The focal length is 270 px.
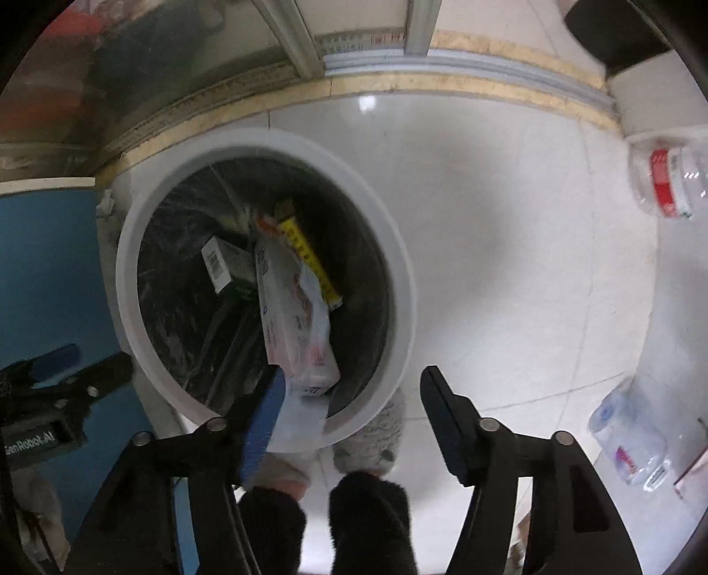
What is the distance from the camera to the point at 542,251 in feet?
1.265

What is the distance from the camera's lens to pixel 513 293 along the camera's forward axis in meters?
0.410

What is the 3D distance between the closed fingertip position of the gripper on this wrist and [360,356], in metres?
0.093

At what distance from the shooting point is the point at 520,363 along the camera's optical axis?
17.47 inches

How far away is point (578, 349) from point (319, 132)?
65.4cm

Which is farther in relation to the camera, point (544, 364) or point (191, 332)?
point (544, 364)

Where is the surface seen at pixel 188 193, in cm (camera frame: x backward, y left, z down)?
(-17.9, 13.2, -8.7)

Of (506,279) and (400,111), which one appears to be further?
(506,279)

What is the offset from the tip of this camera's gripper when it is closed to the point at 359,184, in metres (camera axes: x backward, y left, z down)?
(-0.001, -0.003, -0.096)

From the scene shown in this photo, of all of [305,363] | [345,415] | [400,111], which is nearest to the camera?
[345,415]

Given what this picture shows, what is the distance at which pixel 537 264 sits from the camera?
0.392 metres

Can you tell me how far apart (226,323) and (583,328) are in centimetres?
63.8

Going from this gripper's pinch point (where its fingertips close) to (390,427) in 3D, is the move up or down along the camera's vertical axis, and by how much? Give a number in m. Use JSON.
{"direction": "down", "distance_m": 0.187}

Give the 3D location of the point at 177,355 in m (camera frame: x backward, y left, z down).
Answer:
(-0.227, 0.174, 0.054)

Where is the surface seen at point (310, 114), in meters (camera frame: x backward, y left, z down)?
(-0.362, 0.068, -0.301)

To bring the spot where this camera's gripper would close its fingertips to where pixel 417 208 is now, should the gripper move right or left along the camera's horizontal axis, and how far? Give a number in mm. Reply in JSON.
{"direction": "right", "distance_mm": 98}

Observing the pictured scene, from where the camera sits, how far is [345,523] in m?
0.331

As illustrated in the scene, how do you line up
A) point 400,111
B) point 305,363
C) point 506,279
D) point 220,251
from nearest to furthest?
1. point 305,363
2. point 220,251
3. point 400,111
4. point 506,279

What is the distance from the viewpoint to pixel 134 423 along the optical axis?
38.8cm

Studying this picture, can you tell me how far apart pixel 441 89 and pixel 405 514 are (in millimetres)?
723

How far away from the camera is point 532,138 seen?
13.09 inches

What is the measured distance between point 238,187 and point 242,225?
2.67 inches

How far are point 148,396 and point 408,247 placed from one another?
62.8 cm

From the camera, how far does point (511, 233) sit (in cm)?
38.4

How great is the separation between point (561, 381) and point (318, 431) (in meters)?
0.550

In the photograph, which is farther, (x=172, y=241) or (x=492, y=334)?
(x=492, y=334)

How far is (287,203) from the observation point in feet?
0.802
